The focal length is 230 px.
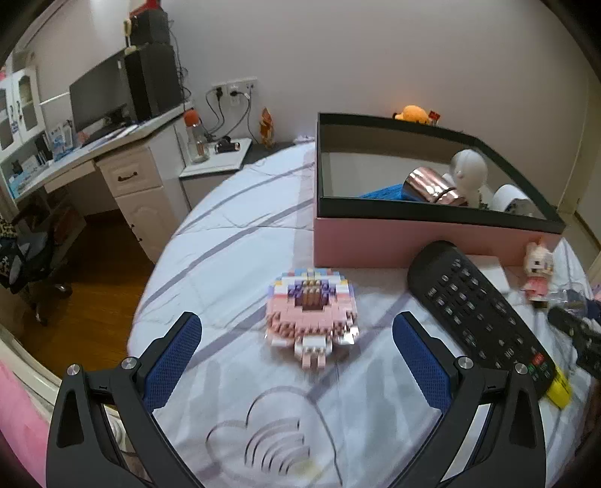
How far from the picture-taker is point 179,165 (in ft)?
3.03

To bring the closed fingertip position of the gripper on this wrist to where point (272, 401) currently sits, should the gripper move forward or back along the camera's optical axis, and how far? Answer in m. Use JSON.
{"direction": "back", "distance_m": 0.031}

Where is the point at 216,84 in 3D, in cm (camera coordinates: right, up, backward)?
(-40.7, 84.5, -93.6)

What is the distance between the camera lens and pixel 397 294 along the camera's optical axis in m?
0.14

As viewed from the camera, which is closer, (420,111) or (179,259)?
(179,259)

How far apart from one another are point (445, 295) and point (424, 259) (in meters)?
0.03

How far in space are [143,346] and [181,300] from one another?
0.04 m

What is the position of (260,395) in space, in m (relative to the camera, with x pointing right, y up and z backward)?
(-0.018, -0.077, -0.102)

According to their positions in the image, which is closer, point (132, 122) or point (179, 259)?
point (179, 259)

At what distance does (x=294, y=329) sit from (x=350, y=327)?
0.03 metres

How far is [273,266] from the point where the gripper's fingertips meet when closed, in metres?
0.04

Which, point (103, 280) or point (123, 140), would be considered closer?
point (123, 140)

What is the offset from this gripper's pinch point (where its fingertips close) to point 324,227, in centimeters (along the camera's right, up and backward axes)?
(1.9, 4.7, -1.1)

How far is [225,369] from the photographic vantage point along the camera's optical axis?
11.2cm

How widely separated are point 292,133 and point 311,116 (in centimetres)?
14.3

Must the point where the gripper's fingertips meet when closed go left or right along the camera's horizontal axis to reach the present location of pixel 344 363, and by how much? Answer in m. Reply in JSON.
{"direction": "right", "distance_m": 0.028}

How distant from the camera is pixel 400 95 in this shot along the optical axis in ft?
3.20

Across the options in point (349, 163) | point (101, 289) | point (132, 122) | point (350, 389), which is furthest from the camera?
point (101, 289)

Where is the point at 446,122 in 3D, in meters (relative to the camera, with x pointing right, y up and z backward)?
(0.937, 0.770, -1.052)

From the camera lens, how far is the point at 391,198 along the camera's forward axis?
19.6 centimetres

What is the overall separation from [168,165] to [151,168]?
0.11 m

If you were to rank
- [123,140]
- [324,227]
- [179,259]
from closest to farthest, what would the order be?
[324,227] < [179,259] < [123,140]

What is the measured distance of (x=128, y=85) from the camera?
60.2 centimetres

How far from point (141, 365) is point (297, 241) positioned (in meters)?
0.14

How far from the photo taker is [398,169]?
0.879 feet

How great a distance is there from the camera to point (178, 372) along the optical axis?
0.259ft

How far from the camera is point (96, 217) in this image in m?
1.50
